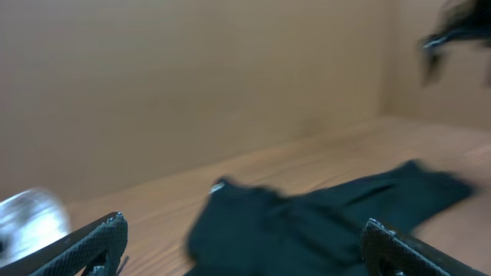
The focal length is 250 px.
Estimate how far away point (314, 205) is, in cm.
46.5
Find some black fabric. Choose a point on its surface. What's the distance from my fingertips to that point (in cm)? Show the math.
Where the fingertips would meet: pixel (244, 226), depth ≈ 9.5 cm
Black fabric: pixel (265, 234), depth ≈ 40.0 cm
Forward = object depth - fingertip depth = 40.0 - 9.5 = 30.5 cm
Right of the fingertips ≈ 3.0 cm
Down from the fingertips ≈ 12.0 cm
Total distance = √(forward² + right² + down²) = √(30.5² + 3.0² + 12.0²) = 32.9 cm
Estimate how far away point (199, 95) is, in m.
0.617
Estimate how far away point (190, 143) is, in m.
0.639
